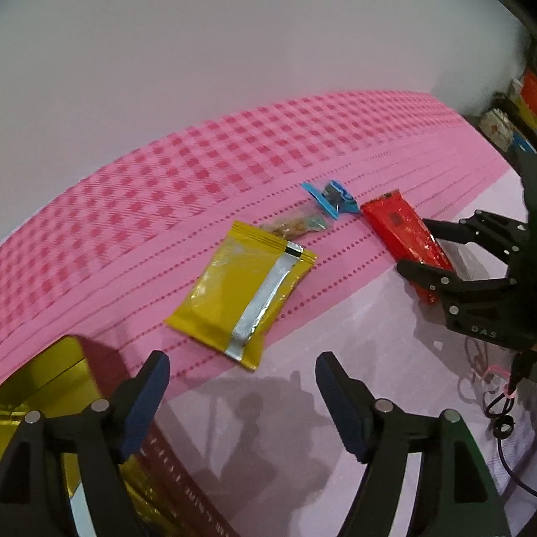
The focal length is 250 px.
Which way do you tap the yellow packet at (254, 271), right or left in this view, to open the gap between it and the red wrapper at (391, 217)?

Left.

Swiping on a touchscreen showing this image from the yellow packet at (254, 271) straight over to the red wrapper, would the swipe go left or right?

Right.

